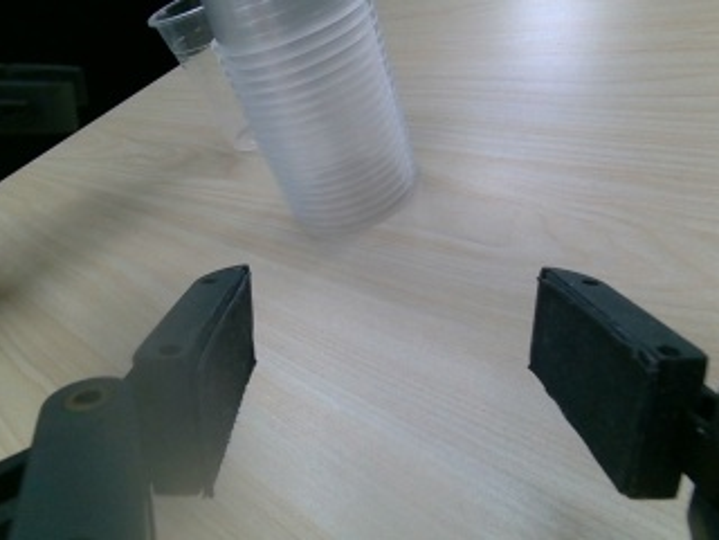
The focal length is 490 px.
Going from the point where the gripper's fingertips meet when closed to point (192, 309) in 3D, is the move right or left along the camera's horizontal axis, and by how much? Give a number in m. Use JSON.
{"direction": "left", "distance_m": 0.035}

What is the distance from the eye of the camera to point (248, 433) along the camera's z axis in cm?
17.1

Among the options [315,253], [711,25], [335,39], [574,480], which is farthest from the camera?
[711,25]

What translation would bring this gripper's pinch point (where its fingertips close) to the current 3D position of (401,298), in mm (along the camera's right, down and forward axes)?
(10, 5, 83)

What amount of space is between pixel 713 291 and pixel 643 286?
1.9 cm

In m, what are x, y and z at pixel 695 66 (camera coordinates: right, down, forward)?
(0.171, -0.104, 0.250)

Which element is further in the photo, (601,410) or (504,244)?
(504,244)

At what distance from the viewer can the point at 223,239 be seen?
0.873 ft

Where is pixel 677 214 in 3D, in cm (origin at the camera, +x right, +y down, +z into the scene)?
(11.9, -2.1, 18.4)

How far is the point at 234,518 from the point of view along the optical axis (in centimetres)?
15.0

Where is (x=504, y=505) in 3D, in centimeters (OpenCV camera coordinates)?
(3.9, 6.3, 13.0)

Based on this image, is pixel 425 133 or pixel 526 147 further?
pixel 425 133

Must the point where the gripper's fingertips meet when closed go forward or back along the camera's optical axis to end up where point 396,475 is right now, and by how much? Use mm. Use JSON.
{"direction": "forward", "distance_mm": 32}

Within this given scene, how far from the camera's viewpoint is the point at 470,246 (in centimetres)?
20.5

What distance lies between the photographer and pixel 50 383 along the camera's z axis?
0.22 metres

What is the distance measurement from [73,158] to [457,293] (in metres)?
0.41

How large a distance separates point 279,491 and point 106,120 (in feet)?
1.55

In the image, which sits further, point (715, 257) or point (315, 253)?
point (315, 253)

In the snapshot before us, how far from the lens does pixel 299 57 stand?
18.5 centimetres

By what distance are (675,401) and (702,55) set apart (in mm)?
266

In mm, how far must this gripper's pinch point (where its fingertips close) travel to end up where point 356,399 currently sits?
68

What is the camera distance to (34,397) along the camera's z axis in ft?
0.71

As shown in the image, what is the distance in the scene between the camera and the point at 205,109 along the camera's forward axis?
42.9 centimetres

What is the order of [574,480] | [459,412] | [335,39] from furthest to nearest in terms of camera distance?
[335,39], [459,412], [574,480]

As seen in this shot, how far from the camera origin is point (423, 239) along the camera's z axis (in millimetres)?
217

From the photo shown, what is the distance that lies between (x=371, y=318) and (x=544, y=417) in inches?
2.89

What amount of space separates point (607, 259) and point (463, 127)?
0.13 metres
